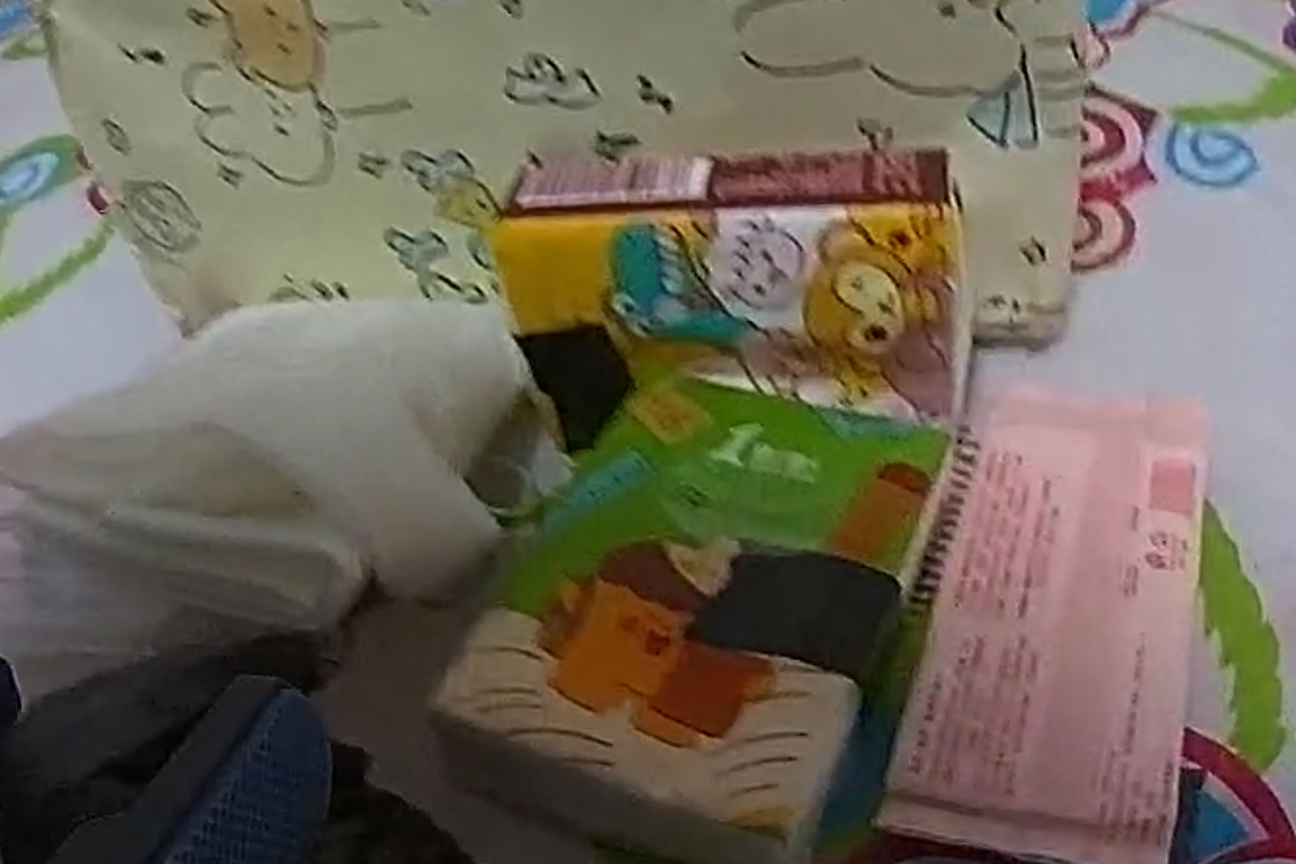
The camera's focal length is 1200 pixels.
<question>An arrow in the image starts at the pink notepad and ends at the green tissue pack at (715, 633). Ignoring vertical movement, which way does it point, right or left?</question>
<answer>Left.</answer>
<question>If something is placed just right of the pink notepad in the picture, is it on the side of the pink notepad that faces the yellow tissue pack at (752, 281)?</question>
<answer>No.</answer>
